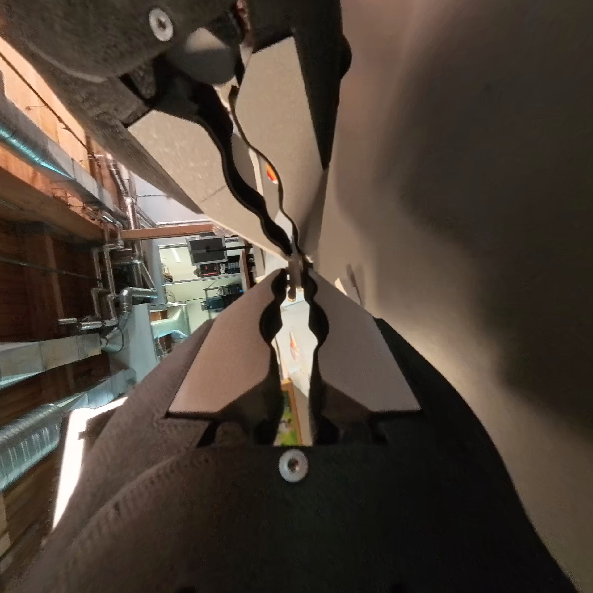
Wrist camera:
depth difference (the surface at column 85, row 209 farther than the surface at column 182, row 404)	400.0cm.
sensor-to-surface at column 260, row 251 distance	55.1cm.
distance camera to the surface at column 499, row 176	7.2cm.
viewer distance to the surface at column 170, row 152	9.5cm.
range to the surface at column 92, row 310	427.0cm.
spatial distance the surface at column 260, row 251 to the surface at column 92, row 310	506.1cm.
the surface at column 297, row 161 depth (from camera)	10.0cm.
